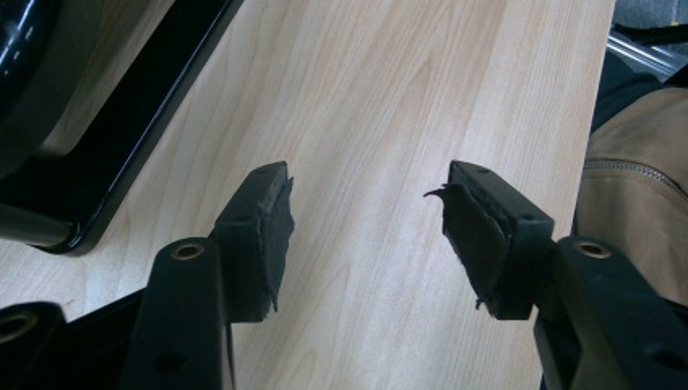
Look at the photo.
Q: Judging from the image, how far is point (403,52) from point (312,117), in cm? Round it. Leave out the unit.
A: 8
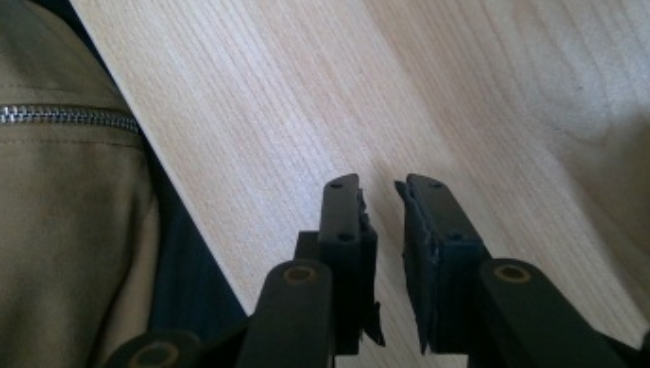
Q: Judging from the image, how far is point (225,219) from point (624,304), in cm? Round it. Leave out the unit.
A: 12
